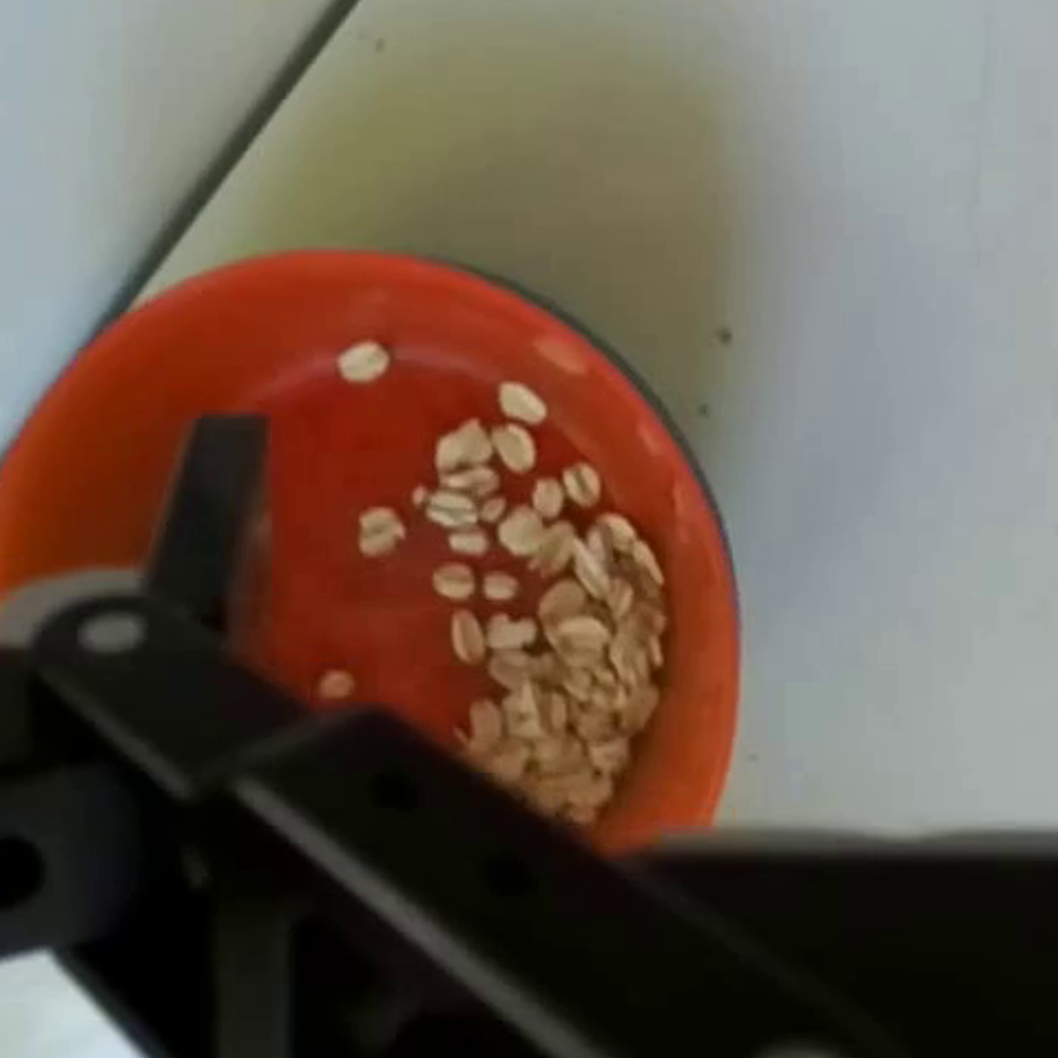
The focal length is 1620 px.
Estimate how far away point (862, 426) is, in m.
0.289
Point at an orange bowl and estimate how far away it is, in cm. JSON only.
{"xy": [313, 470], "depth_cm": 28.6}
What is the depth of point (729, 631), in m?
0.238
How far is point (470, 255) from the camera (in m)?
0.297
